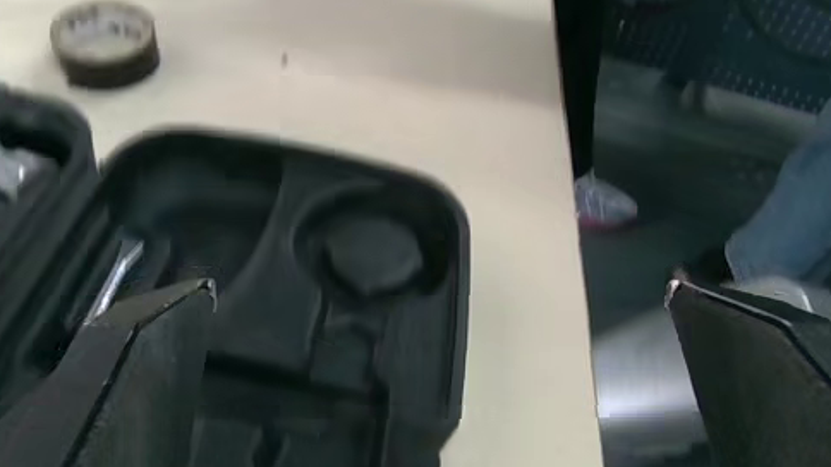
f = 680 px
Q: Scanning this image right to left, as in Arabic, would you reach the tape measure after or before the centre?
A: after
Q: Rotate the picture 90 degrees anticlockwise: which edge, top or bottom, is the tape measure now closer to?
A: bottom
